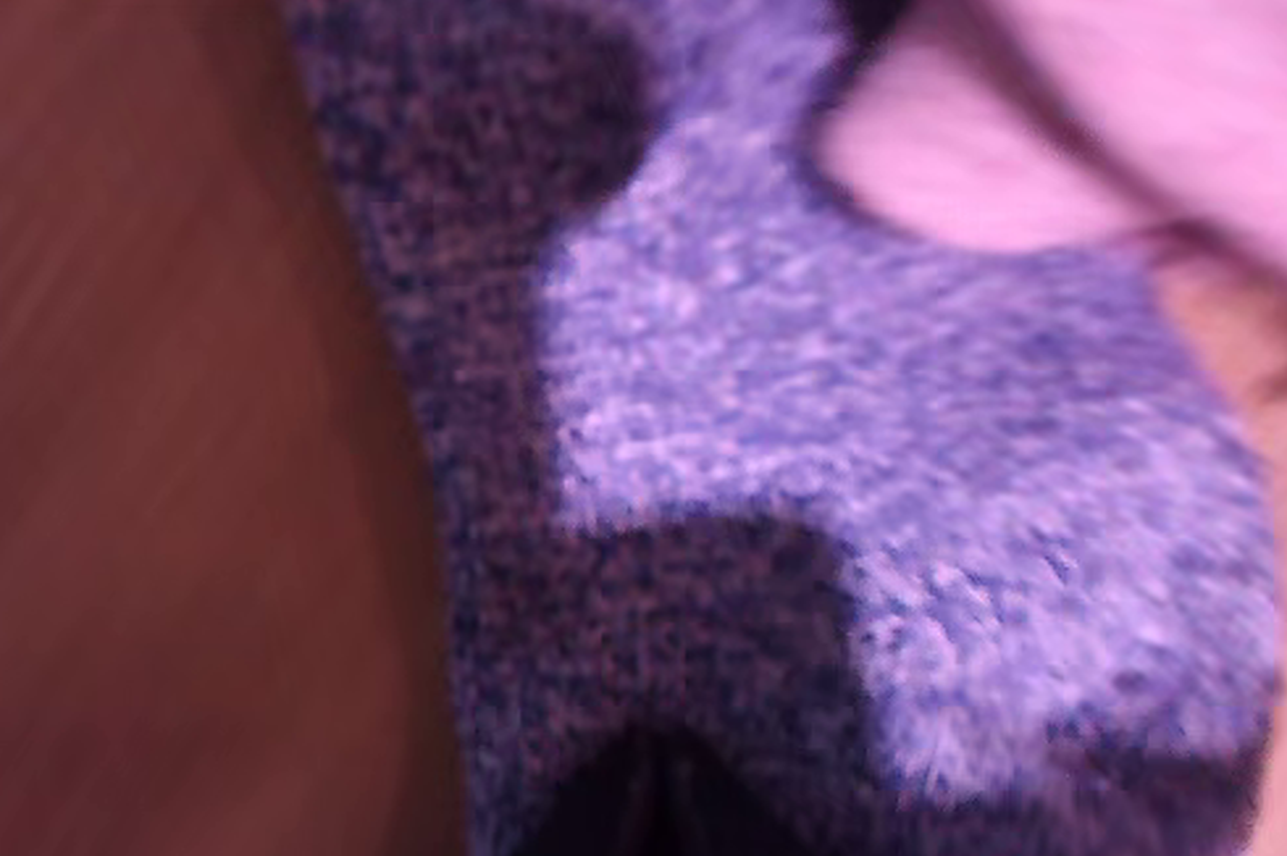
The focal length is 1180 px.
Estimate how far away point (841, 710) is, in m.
0.12
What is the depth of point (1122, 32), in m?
0.10
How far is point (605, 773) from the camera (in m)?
0.12
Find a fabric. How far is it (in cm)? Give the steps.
Position in the image: (831, 494)
Edge pixels: (436, 490), (1170, 332)
Size in the image = √((1170 - 436)² + (490 - 332)²) = 751 px
True size ≈ 8.2 cm
Depth = focal length · true size / size in the image = 1180 · 8.2 / 751 = 12.9 cm
